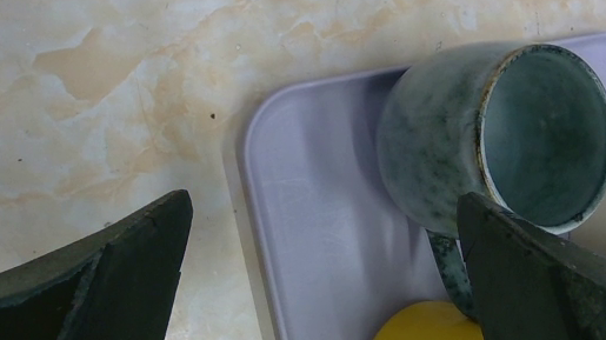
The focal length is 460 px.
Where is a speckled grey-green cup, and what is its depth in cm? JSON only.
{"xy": [507, 121], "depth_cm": 25.0}
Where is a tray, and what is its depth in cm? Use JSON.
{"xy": [347, 261], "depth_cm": 24.6}
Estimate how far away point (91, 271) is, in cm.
8.8
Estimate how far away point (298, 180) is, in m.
0.236
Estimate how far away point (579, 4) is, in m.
0.324
